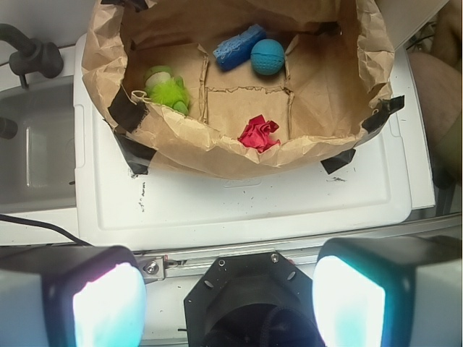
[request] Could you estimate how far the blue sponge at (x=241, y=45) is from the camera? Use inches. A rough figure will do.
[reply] ~11in
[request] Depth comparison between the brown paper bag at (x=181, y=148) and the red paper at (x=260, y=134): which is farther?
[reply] the red paper
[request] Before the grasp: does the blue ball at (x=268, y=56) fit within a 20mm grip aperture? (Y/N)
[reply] N
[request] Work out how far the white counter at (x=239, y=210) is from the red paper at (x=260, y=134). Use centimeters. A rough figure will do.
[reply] ~9cm
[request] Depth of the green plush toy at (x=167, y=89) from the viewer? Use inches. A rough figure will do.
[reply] ~11in
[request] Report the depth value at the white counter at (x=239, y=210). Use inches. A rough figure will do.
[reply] ~11in
